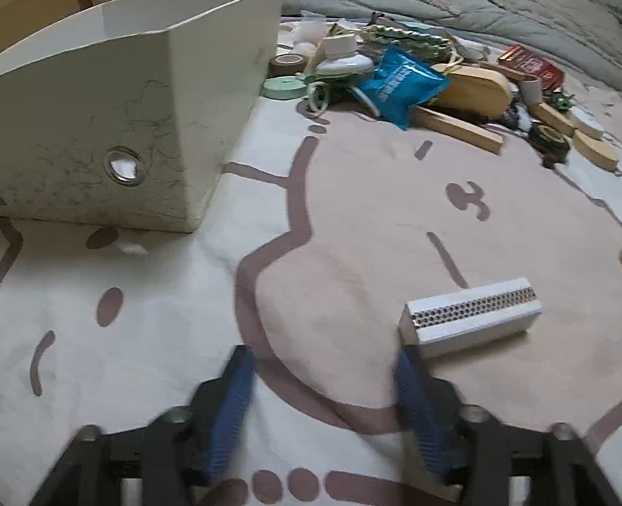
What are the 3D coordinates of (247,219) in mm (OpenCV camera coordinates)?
(-35, -19, 174)

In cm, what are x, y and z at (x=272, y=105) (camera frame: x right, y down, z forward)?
(-3.6, -13.8, 27.4)

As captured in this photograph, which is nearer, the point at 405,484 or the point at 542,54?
the point at 405,484

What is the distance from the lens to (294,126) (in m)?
0.24

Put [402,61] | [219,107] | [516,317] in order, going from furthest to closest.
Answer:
[402,61] → [219,107] → [516,317]

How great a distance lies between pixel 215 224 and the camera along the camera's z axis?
17.3 centimetres

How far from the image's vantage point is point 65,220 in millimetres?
171

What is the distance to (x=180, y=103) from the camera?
120 millimetres

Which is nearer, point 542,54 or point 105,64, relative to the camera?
point 105,64

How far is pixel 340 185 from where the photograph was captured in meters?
0.19

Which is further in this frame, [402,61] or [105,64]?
[402,61]

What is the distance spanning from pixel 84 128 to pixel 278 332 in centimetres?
13.6

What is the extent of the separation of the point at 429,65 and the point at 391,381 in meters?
0.28

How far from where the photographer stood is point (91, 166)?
0.447ft

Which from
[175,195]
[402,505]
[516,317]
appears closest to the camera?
[402,505]

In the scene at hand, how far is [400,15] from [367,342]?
814 mm

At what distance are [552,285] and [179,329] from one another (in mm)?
196

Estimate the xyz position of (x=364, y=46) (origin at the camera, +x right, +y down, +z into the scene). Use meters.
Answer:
(0.048, -0.193, 0.250)

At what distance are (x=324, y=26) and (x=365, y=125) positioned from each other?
0.21m

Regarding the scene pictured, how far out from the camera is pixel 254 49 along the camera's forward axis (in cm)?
22.2

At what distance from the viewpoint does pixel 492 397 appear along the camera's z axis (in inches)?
4.28

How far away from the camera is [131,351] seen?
4.79 inches

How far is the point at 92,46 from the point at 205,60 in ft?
0.19
